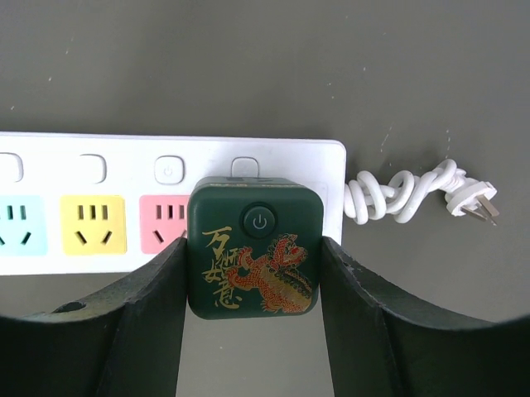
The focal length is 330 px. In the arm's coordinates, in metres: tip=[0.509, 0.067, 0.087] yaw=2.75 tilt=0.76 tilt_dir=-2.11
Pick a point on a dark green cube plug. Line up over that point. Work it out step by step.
Dark green cube plug: at (254, 227)
Where the gripper would land: (256, 245)
Gap right in the image ≈ -0.004 m
Gap up in the image ≈ 0.012 m
Image right, in the arm's axes = (cos(yaw), sin(yaw)) = (cos(2.75), sin(2.75)) = (-0.924, 0.382)
Image up, in the arm's axes = (-sin(yaw), cos(yaw)) = (-0.382, -0.924)
Move = gap right × image right + gap up × image up = -0.004 × (-0.924, 0.382) + 0.012 × (-0.382, -0.924) = (-0.001, -0.013) m
Target = tip + move = (0.509, 0.067) + (-0.001, -0.013) = (0.508, 0.054) m
Length of the move = √((-0.001)² + (-0.013)²) = 0.013 m
Lined up before moving (within 0.02 m)? 0.013 < 0.02, so yes
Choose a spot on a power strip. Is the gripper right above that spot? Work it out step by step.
Power strip: at (93, 203)
Where the gripper would land: (256, 245)
Gap right in the image ≈ -0.084 m
Gap up in the image ≈ 0.015 m
Image right, in the arm's axes = (cos(yaw), sin(yaw)) = (cos(2.75), sin(2.75)) = (-0.924, 0.382)
Image up, in the arm's axes = (-sin(yaw), cos(yaw)) = (-0.382, -0.924)
Move = gap right × image right + gap up × image up = -0.084 × (-0.924, 0.382) + 0.015 × (-0.382, -0.924) = (0.072, -0.046) m
Target = tip + move = (0.509, 0.067) + (0.072, -0.046) = (0.581, 0.021) m
Length of the move = √(0.072² + (-0.046)²) = 0.085 m
Lined up (within 0.02 m)? 0.085 ≥ 0.02, so no
